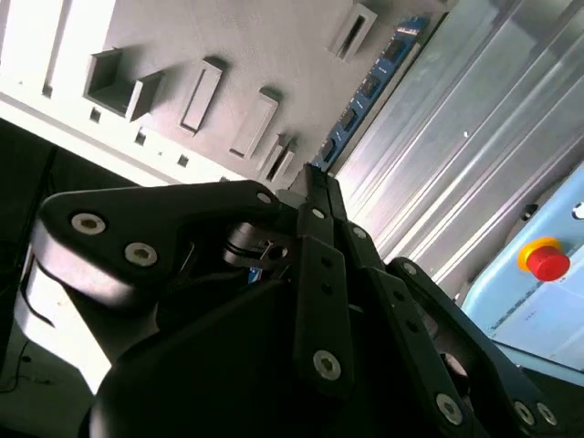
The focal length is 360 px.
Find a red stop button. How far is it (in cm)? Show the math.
Location: (548, 264)
Edge pixels: (534, 250), (561, 276)
Span in the image = sqrt((561 - 534)^2 + (276 - 250)^2) = 37 px
Real span ≈ 2.9 cm
Depth = focal length * real span / span in the image = 360 * 2.9 / 37 = 28.2 cm
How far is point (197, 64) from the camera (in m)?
0.272
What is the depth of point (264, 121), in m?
0.283
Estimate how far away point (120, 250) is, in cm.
7.3
